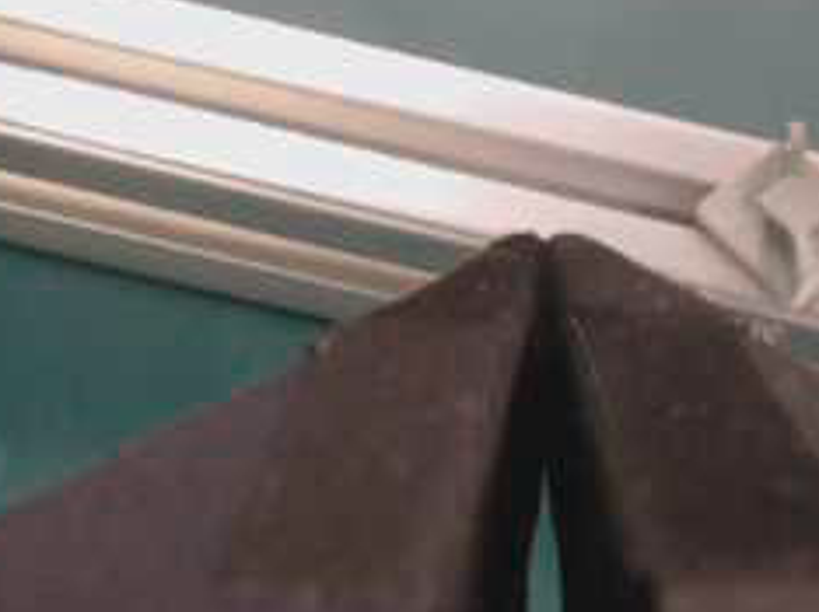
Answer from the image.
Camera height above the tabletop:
29cm
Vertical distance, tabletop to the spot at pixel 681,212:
2cm
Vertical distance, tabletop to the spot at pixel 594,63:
0cm
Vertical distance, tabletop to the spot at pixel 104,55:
2cm
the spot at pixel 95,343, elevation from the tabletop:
0cm
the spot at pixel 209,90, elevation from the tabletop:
2cm
